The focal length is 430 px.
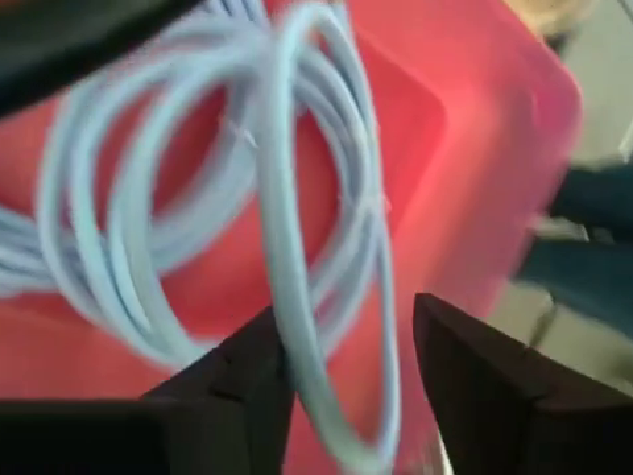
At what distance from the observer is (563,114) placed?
17.5 cm

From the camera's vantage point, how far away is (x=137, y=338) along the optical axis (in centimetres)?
15.0

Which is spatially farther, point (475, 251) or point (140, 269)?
point (475, 251)

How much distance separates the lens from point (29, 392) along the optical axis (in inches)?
6.07

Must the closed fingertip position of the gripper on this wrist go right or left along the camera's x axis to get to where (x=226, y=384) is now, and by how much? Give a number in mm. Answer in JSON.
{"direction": "left", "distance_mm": 24}

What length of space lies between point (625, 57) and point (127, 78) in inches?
81.13

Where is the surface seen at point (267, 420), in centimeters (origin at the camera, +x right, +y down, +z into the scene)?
(-0.8, 3.0, 6.9)

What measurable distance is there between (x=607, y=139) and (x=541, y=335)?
856mm

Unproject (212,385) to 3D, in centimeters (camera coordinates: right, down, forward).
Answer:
(-1.5, 2.1, 6.1)

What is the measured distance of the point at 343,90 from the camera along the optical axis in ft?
0.528

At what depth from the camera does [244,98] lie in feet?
0.550

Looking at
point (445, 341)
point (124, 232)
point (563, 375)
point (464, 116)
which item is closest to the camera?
point (563, 375)

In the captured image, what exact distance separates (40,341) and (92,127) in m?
0.089

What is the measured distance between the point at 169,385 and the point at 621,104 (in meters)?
2.124

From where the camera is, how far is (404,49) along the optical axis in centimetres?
19.9

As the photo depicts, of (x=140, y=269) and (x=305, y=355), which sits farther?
(x=140, y=269)

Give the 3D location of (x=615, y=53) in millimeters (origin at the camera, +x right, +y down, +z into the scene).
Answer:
(1136, -699, 1602)

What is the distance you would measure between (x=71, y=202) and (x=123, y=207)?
0.59 inches

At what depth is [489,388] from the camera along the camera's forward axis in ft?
0.223

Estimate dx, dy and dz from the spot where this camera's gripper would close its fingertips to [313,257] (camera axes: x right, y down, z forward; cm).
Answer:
(-1.3, -1.0, 10.1)

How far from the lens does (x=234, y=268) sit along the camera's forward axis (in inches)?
7.78

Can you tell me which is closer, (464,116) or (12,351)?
(12,351)

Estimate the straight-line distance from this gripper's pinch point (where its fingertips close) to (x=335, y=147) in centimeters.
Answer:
9.4

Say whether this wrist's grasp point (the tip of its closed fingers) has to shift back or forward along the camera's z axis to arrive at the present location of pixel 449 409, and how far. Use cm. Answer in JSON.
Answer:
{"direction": "back", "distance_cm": 2.6}

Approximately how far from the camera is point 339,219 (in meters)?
0.204

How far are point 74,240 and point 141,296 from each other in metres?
0.029

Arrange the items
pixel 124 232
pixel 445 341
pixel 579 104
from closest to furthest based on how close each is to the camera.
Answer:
1. pixel 445 341
2. pixel 124 232
3. pixel 579 104
